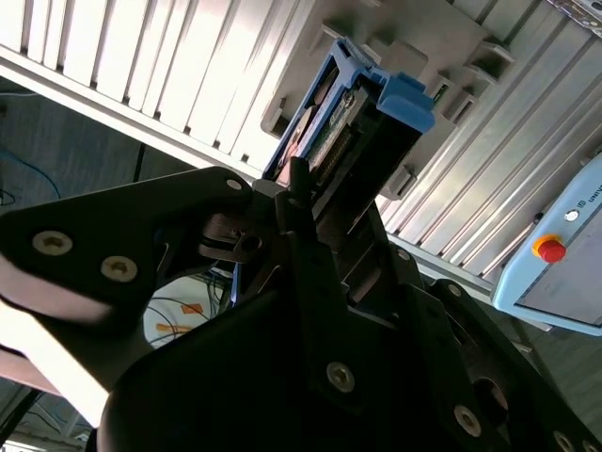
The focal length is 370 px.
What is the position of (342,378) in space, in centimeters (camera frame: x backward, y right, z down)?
(-6.7, 0.8, 2.8)

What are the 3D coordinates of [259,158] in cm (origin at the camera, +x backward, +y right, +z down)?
(-48.4, -5.3, -8.5)

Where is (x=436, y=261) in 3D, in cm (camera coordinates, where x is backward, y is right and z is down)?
(-55.8, 20.6, 5.6)

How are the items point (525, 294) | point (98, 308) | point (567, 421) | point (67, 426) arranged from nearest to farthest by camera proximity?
point (98, 308) → point (567, 421) → point (525, 294) → point (67, 426)

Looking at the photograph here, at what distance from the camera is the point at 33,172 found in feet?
4.66

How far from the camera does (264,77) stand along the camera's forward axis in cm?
43.1

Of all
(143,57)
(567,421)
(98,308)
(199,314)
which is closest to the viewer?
(98,308)

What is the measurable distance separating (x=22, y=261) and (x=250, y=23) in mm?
405

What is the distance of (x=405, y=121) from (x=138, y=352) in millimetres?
98

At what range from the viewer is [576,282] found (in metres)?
0.53

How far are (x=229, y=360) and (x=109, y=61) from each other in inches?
18.40

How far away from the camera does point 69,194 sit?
1464mm

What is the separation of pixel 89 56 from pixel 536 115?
0.53 meters

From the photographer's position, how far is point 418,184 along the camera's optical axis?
49.4cm

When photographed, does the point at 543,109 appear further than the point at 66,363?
Yes

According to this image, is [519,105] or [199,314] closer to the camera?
[519,105]

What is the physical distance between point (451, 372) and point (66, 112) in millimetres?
1541

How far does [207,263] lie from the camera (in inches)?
4.60

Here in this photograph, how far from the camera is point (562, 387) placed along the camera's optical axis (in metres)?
2.08

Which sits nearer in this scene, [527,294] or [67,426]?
[527,294]

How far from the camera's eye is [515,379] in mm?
96

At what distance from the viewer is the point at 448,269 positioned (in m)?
0.57

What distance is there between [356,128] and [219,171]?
0.160 feet
